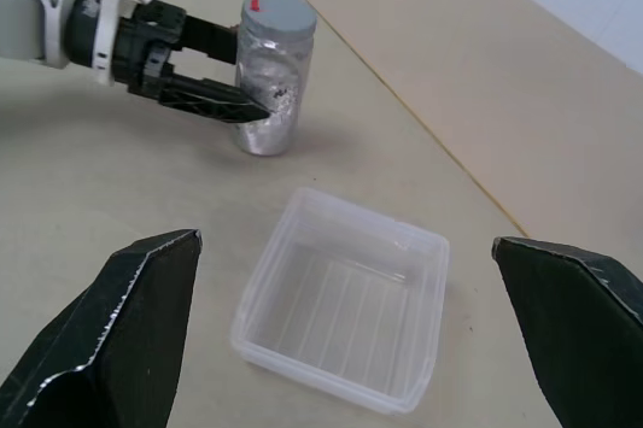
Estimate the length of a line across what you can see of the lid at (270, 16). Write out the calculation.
Real size ≈ 4.9 cm
Edge pixels: (243, 16), (315, 16)
Size in pixels = 315 - 243 = 72 px
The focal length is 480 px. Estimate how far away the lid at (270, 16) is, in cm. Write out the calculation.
Distance from the camera = focal length * real size / size in pixels = 480 * 4.9 / 72 = 32.7 cm
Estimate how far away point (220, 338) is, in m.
0.266
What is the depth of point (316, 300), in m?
0.296
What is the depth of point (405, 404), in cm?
25.2
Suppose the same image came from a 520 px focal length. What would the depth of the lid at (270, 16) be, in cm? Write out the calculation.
Distance from the camera = focal length * real size / size in pixels = 520 * 4.9 / 72 = 35.4 cm
